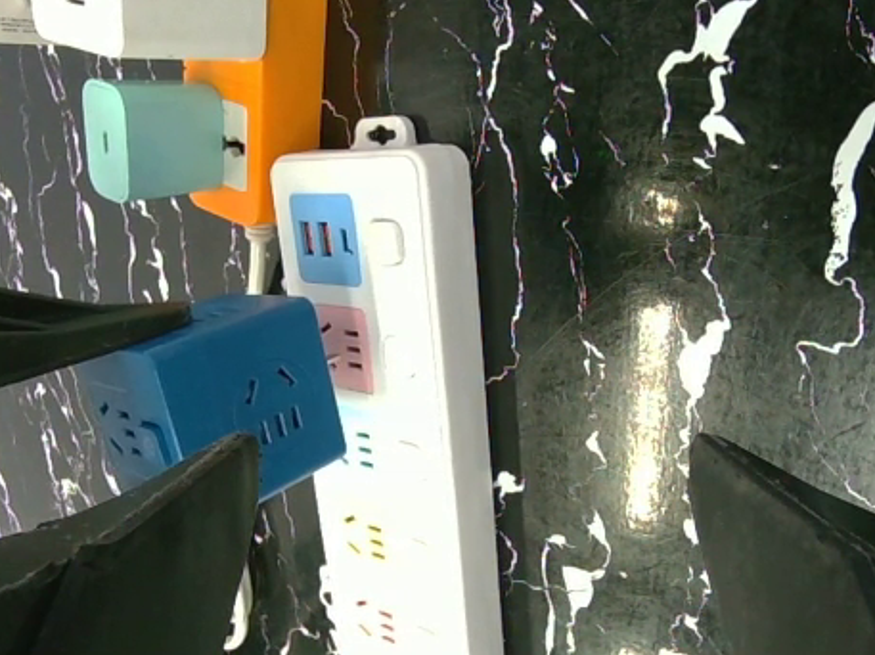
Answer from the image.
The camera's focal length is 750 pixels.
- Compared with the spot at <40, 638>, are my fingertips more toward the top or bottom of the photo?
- top
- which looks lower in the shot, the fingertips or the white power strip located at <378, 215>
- the fingertips
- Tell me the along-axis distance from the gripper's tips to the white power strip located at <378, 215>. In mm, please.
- 122 mm
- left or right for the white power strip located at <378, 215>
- left
